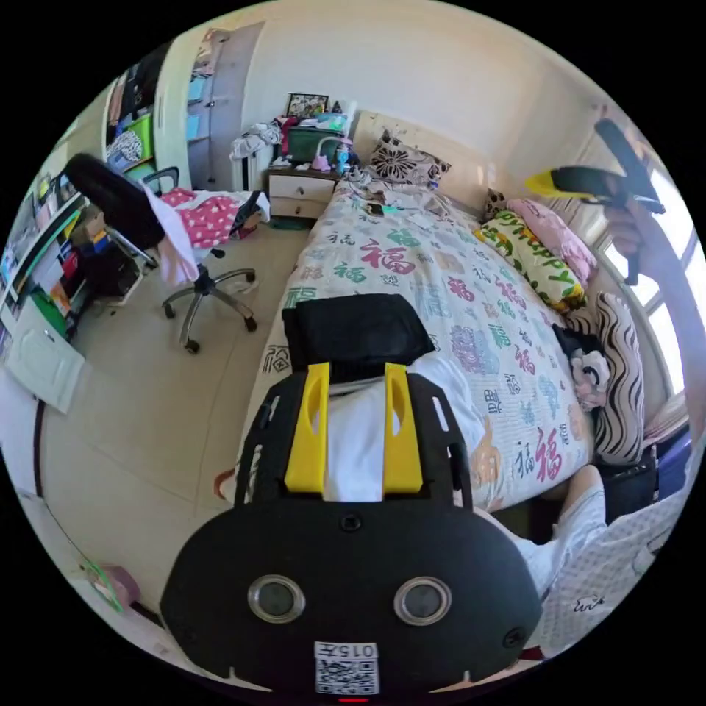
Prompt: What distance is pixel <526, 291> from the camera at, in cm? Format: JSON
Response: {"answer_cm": 97.1}

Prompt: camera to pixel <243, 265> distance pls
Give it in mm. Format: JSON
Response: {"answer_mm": 1199}

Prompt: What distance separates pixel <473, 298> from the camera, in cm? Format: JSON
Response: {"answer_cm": 73.6}

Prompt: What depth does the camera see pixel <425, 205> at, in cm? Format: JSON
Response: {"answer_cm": 118.3}

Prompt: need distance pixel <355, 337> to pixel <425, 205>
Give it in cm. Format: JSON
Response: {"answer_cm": 141.7}

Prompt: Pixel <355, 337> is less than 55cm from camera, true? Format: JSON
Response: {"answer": true}

